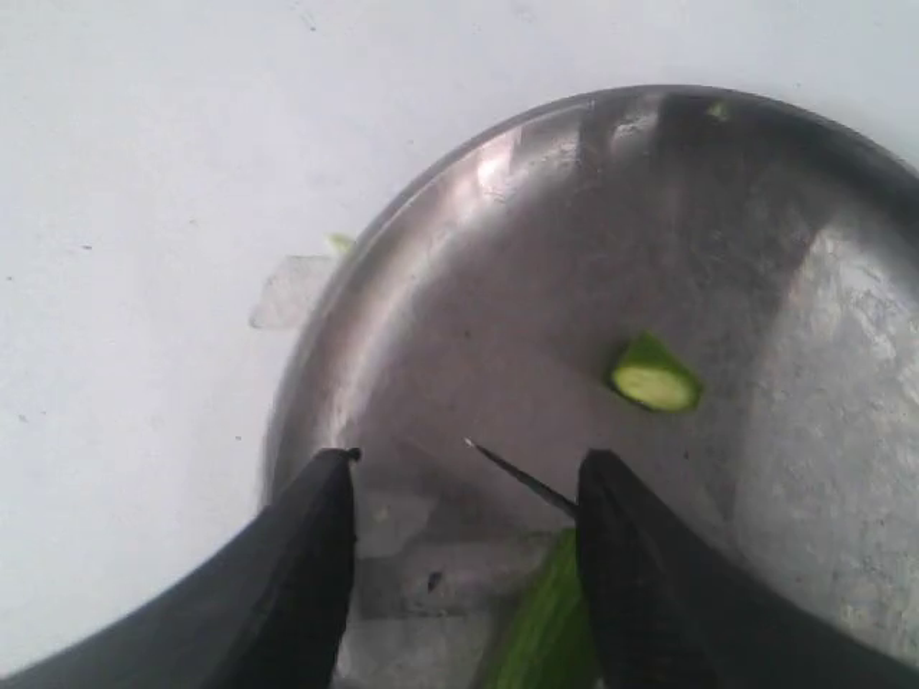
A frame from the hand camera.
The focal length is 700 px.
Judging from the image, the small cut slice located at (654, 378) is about 2.4cm long.
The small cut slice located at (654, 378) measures 1.6cm across.
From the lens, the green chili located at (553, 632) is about 16.7cm away.
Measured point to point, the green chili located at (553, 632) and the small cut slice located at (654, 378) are 6.9cm apart.
